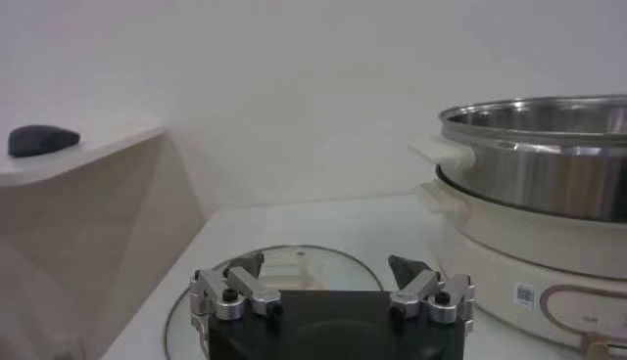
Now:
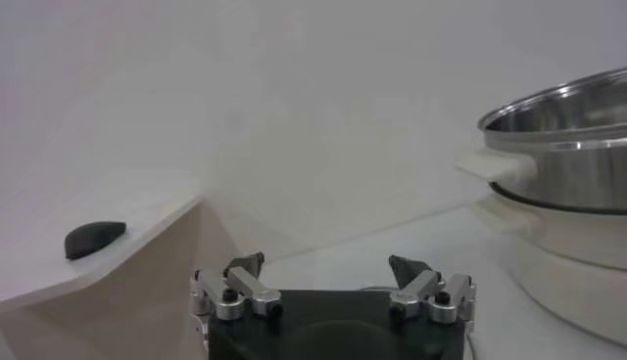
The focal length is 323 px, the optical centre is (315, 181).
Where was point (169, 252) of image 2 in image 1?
[121, 177]
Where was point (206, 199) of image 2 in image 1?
[169, 131]
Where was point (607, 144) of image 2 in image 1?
[537, 149]
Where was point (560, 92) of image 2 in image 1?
[515, 105]
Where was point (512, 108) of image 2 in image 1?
[473, 109]
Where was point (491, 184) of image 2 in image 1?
[437, 170]
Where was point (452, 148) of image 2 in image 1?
[415, 136]
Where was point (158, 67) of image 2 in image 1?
out of view
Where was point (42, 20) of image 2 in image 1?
out of view
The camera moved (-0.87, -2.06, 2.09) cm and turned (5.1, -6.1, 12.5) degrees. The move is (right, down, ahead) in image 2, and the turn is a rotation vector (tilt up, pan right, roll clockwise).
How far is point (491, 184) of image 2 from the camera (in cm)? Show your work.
In image 1: (437, 170)
Lens distortion: small
With the camera's turn undone = (437, 170) rotated by (-5.1, 6.1, -12.5) degrees = (475, 168)
Parallax in x = 475 − 491 = -16 px
Pixels from centre = 475 − 315 = 160 px
Depth = (focal length × move right − pixels from centre × move ahead) / parallax = (323 × (-0.87) − 160 × 2.09) / (-16) = (-281.01 − 334.4) / (-16) = -615.41 / (-16) = 38.5 cm
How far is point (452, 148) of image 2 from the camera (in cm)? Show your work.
In image 1: (415, 136)
Lens distortion: small
With the camera's turn undone = (415, 136) rotated by (-5.1, 6.1, -12.5) degrees = (443, 139)
Parallax in x = 443 − 452 = -9 px, too small to triangulate
Depth by eye ≈ 64.9 cm
